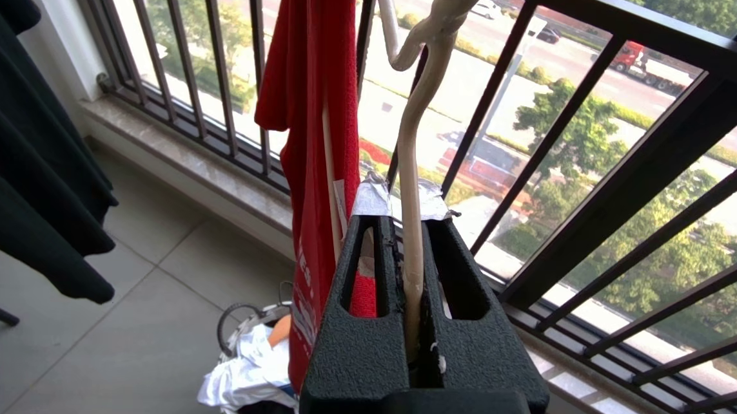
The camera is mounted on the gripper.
<question>How much more remote from the camera is the spot at [644, 337] than the spot at [602, 112]? Report lengths in inches. Round it. Use a full sentence.</question>
<answer>In this image, the spot at [644, 337] is behind the spot at [602, 112] by roughly 10 inches.</answer>
<question>What distance is the spot at [219, 241] from the camera at? Report lengths in inches. Round it. Use a full sentence.</question>
<answer>The scene depth at the spot at [219, 241] is 50 inches.</answer>
<question>Need the farther of the spot at [189, 295] and the spot at [612, 70] from the camera. Use a full sentence.</question>
<answer>In terms of distance to the camera, between the spot at [189, 295] and the spot at [612, 70] the larger belongs to the spot at [189, 295].</answer>
<question>I'd like the distance from the camera to the spot at [138, 109]. Report lengths in inches. Round it. Use a full sentence.</question>
<answer>The spot at [138, 109] appears at a camera distance of 49 inches.</answer>
<question>How far would I have to move to get from the spot at [219, 241] to the spot at [602, 112] in a straight line? Report lengths in inches. Round it. Use a full sentence.</question>
<answer>The actual distance between the spot at [219, 241] and the spot at [602, 112] is close to 42 inches.</answer>
<question>How far away from the viewer does the spot at [728, 174] sit? Report lengths in inches. Round it. Use a full sentence.</question>
<answer>The spot at [728, 174] appears at a camera distance of 22 inches.</answer>
